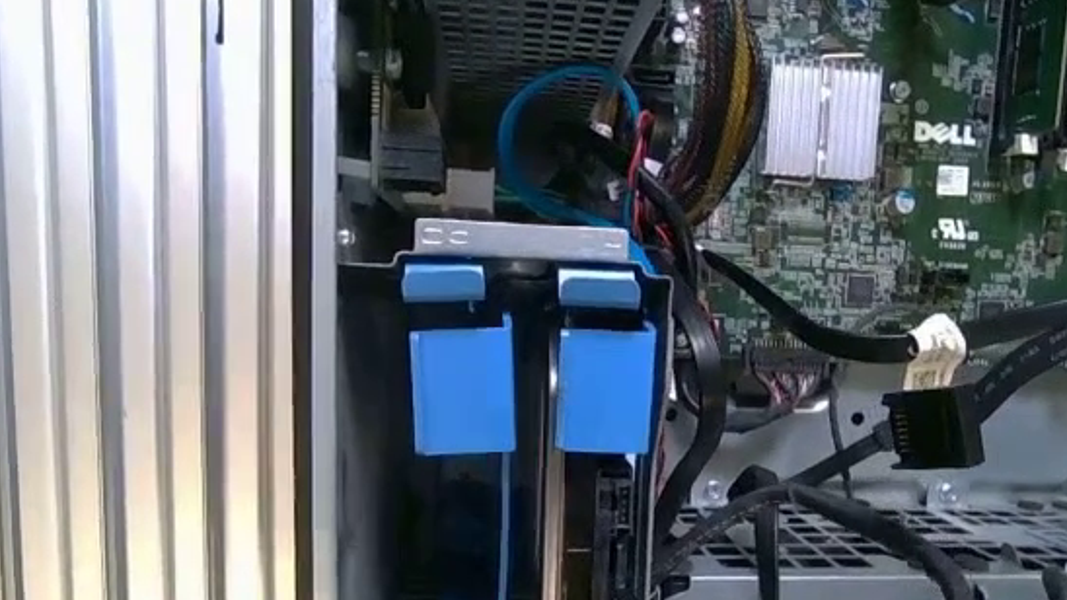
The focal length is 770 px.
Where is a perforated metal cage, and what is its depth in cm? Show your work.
Position in the image: (522, 6)
Edge pixels: (435, 18), (651, 18)
Apparent span = 651 - 435 = 216 px
Actual span ~ 5.0 cm
Depth = focal length * actual span / apparent span = 770 * 5.0 / 216 = 17.8 cm
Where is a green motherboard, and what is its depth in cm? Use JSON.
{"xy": [966, 230], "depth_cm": 30.9}
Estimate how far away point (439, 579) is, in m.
0.28
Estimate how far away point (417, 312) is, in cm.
15.8
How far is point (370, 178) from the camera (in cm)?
16.4
